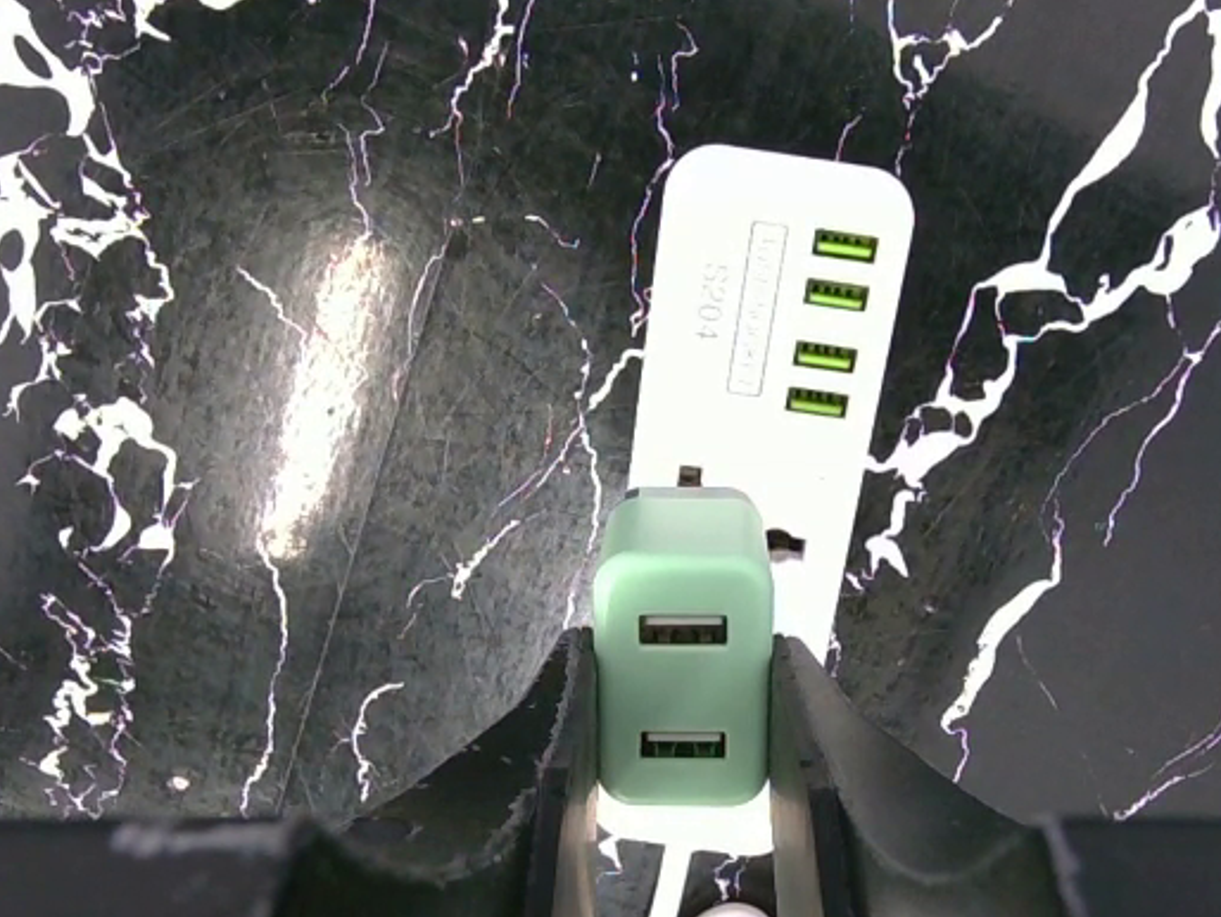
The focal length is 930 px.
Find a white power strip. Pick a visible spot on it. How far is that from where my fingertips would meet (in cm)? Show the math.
Where the fingertips would meet: at (689, 651), depth ≈ 14.9 cm
White power strip: at (756, 224), depth ≈ 17.9 cm
Forward = object depth - fingertip depth = 17.9 - 14.9 = 3.0 cm
Right of the fingertips ≈ 1.3 cm
Down from the fingertips ≈ -7.8 cm
Total distance = sqrt(forward^2 + right^2 + down^2) = sqrt(3.0^2 + 1.3^2 + (-7.8)^2) = 8.5 cm
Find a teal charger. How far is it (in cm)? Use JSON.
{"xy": [682, 590], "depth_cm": 13.2}
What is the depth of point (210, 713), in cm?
25.4
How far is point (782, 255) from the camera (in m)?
0.181
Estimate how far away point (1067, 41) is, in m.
0.194
